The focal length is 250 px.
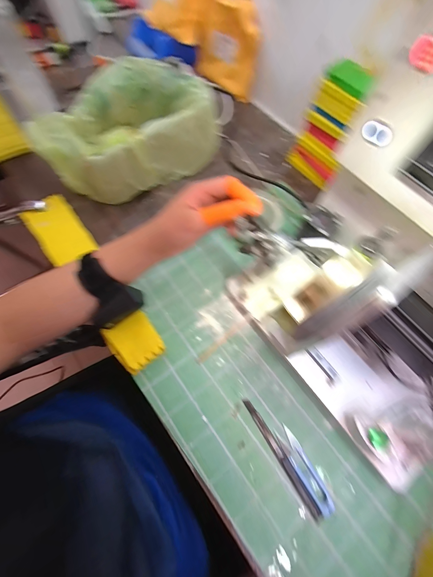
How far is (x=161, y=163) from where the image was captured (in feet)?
1.585

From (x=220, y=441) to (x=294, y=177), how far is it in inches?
21.16

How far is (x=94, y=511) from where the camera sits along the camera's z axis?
0.271 m

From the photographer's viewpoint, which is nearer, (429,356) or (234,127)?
(429,356)

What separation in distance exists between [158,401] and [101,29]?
110.9cm

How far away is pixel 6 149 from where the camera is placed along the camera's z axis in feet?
1.710

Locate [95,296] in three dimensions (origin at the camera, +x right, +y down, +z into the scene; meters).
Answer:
(-0.161, 0.010, 0.328)

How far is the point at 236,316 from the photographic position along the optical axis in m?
0.383

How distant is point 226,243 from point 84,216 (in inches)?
10.71

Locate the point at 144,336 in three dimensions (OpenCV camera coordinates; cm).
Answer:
(-10.0, 6.7, 34.5)

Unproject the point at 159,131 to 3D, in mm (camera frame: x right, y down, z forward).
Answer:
(-100, -275, 431)

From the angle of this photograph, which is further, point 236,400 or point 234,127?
point 234,127

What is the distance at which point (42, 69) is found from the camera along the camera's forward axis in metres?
0.720

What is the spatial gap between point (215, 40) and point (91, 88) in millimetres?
348

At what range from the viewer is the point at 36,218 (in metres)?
0.451

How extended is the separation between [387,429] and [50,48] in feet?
3.968

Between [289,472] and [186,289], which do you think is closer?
[289,472]

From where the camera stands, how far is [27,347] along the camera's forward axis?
31.2 centimetres

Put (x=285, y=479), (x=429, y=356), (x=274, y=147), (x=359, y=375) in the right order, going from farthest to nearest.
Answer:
1. (x=274, y=147)
2. (x=359, y=375)
3. (x=285, y=479)
4. (x=429, y=356)

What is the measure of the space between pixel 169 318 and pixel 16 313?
0.635ft

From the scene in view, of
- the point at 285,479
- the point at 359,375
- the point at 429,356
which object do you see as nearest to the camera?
the point at 429,356

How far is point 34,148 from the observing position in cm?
40.9

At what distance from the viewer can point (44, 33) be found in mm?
731
